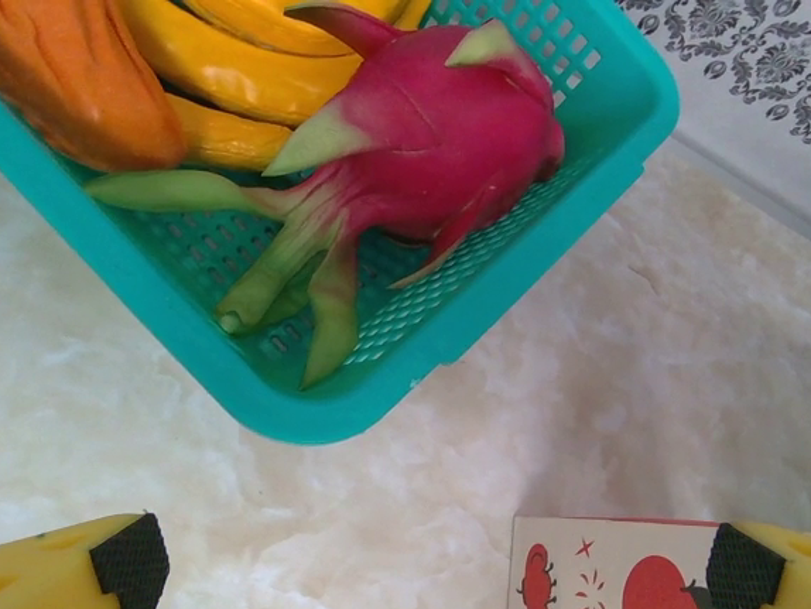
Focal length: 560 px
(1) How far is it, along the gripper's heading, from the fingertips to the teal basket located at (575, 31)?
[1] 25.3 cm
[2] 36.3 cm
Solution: [1]
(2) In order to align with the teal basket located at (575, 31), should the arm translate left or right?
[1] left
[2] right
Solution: [2]
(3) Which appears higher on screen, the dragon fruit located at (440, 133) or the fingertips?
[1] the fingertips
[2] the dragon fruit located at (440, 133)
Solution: [2]
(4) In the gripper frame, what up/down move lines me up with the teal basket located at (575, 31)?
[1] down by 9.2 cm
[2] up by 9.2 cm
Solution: [2]
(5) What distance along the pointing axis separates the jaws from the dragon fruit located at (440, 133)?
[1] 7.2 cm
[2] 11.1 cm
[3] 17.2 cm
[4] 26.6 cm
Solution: [3]
